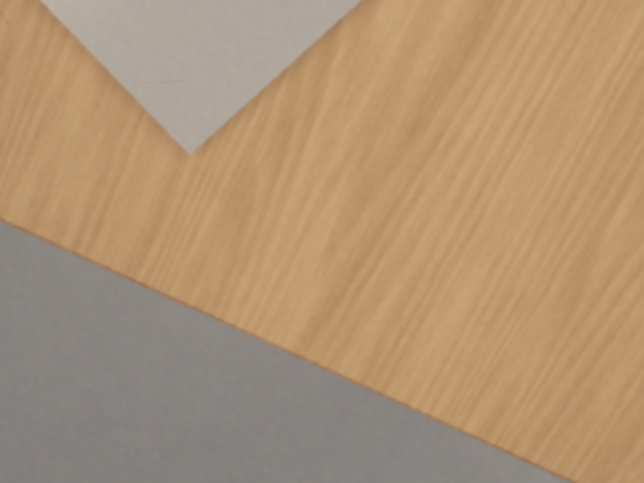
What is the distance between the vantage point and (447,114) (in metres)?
0.20

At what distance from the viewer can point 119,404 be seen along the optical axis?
1.17m

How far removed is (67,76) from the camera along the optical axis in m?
0.21

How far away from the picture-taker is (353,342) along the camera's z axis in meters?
0.23

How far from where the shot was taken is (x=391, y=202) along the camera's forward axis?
0.693 feet
